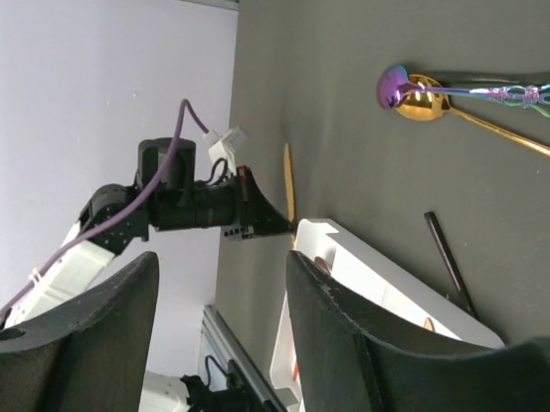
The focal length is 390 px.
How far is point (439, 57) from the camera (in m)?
0.350
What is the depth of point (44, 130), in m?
0.785
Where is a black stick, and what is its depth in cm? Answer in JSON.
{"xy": [432, 220], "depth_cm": 35.1}
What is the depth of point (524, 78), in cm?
28.1
